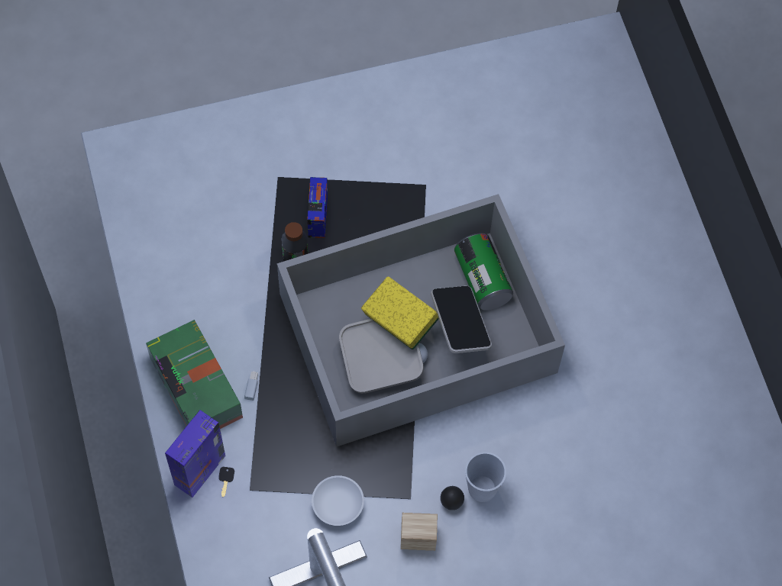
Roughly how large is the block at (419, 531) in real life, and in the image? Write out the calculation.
Real size ≈ 5.6 cm
Edge pixels: (401, 530), (436, 532)
Size in the image = √((436 − 401)² + (532 − 530)²) = 35 px
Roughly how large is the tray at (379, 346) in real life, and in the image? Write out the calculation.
Real size ≈ 11.8 cm
Edge pixels: (373, 320), (389, 386)
Size in the image = √((389 − 373)² + (386 − 320)²) = 68 px
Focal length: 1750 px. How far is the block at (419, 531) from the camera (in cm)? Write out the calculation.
Distance from the camera = focal length × real size ÷ size in the image = 1750 × 5.6 ÷ 35 = 280.0 cm
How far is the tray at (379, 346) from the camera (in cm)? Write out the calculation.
Distance from the camera = focal length × real size ÷ size in the image = 1750 × 11.8 ÷ 68 = 303.7 cm
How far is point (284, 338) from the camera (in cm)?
300.9
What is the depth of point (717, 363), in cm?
300.5
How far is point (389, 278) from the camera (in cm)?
296.0
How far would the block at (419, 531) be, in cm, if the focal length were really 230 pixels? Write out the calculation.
Distance from the camera = focal length × real size ÷ size in the image = 230 × 5.6 ÷ 35 = 36.8 cm
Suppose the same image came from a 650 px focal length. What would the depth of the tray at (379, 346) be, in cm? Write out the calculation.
Distance from the camera = focal length × real size ÷ size in the image = 650 × 11.8 ÷ 68 = 112.8 cm
